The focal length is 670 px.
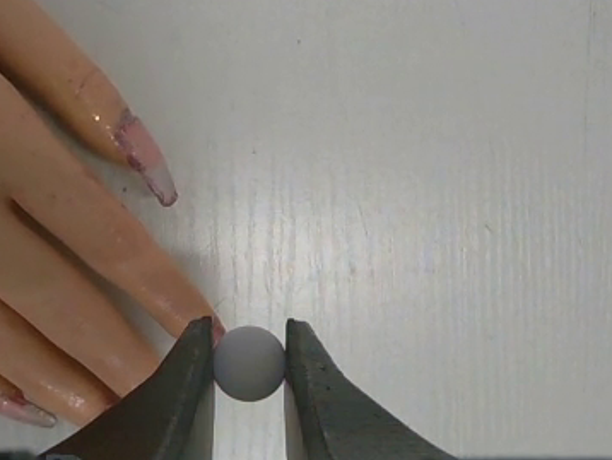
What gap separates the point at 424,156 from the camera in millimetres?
215

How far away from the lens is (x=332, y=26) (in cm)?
20.3

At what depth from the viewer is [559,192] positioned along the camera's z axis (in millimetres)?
231

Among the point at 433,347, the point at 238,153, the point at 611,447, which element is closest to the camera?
the point at 238,153

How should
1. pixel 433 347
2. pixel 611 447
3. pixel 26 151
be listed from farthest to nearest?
1. pixel 611 447
2. pixel 433 347
3. pixel 26 151

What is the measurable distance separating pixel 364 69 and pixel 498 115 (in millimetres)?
48

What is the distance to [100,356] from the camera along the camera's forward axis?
0.171 metres

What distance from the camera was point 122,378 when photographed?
0.572ft

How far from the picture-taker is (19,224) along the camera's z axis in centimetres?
15.9

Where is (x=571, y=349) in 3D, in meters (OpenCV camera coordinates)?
(0.092, 0.042, 0.238)

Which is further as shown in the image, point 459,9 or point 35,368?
point 459,9

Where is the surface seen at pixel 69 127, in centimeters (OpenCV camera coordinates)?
(-6.2, -2.7, 17.1)

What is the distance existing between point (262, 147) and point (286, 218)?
0.022m

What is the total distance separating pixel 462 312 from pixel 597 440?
0.245ft

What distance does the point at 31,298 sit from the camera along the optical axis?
0.161m

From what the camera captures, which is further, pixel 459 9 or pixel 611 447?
pixel 611 447

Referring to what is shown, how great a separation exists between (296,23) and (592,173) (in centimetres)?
11.4

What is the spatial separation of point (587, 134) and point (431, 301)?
78 millimetres

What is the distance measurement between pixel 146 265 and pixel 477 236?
11.1 cm

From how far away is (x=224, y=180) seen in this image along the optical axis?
19.6cm

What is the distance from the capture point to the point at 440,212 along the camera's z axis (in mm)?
218

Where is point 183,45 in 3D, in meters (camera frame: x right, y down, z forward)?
(-0.035, -0.052, 0.190)

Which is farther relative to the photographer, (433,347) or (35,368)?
(433,347)
